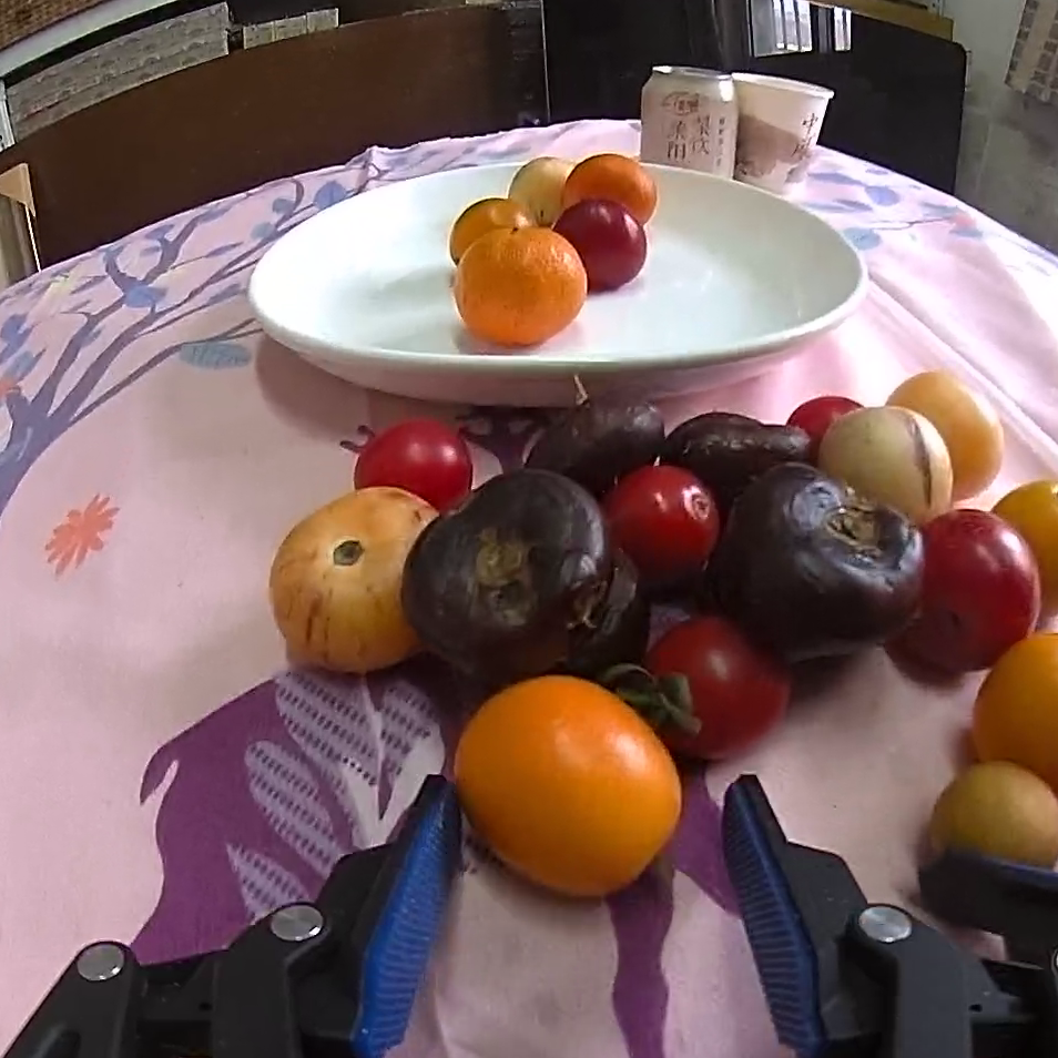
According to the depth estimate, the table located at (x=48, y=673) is 14.8cm from the camera.
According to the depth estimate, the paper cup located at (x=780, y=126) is 35.5cm from the camera.
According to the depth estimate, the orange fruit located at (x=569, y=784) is 10.6cm from the camera.
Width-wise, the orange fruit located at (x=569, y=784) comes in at 4.0cm.
